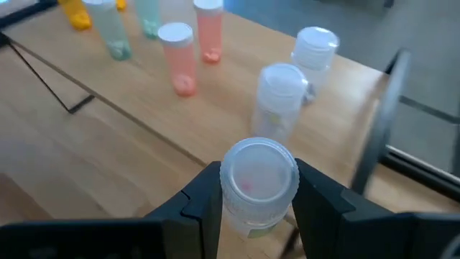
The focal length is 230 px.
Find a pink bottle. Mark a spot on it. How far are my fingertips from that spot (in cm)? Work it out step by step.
Where the fingertips would meet: at (257, 169), depth ≈ 10.9 cm
Pink bottle: at (175, 32), depth ≈ 17.9 cm
Forward = object depth - fingertip depth = 17.9 - 10.9 = 7.0 cm
Right of the fingertips ≈ -5.7 cm
Down from the fingertips ≈ -9.4 cm
Distance = sqrt(forward^2 + right^2 + down^2) = sqrt(7.0^2 + (-5.7)^2 + (-9.4)^2) = 13.0 cm
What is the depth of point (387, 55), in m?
1.930
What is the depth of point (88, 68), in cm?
24.0
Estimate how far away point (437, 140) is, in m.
1.446
